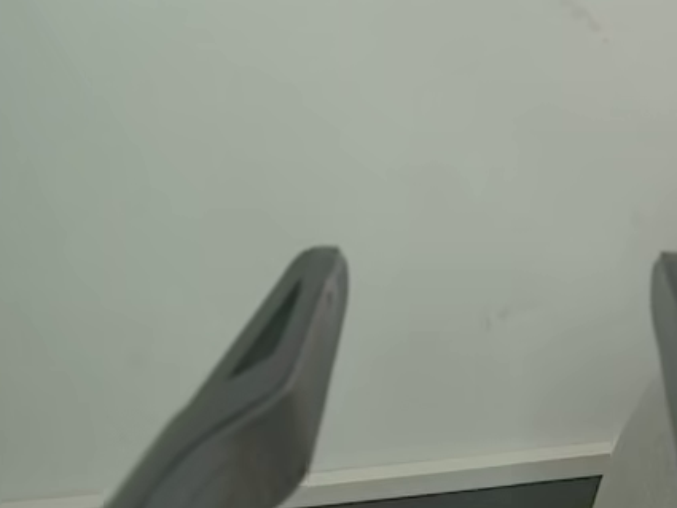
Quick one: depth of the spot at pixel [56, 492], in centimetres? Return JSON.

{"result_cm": 71.9}

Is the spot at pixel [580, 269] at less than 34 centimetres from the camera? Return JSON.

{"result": false}

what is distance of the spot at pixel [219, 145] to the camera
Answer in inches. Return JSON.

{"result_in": 22.0}

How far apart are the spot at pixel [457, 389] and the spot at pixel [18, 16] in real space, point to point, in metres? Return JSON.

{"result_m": 0.403}

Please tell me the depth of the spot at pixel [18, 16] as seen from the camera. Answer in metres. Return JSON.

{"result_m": 0.535}

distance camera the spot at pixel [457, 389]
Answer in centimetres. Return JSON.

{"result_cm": 62.9}

